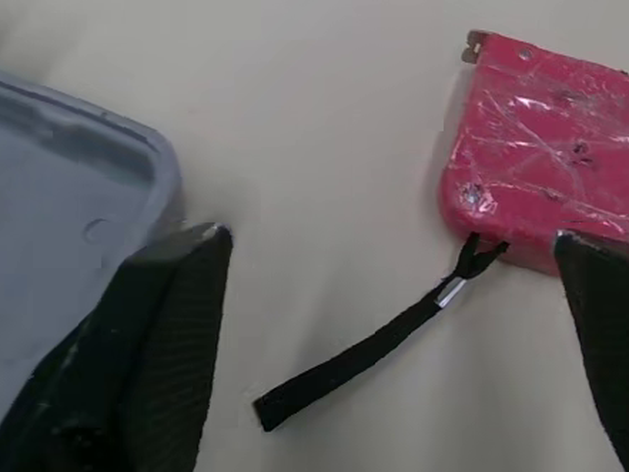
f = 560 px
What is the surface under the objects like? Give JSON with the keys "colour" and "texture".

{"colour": "off-white", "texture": "smooth and plain"}

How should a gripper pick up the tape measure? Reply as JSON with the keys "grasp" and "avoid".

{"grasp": "hold the rigid case firmly across its sides", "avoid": "snagging the loose strap or pulling on the metal hook at the end of the tape"}

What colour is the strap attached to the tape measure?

Black

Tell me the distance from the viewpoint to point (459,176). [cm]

13 cm.

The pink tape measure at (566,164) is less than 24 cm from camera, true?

Yes.

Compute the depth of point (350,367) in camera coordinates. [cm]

12 cm.

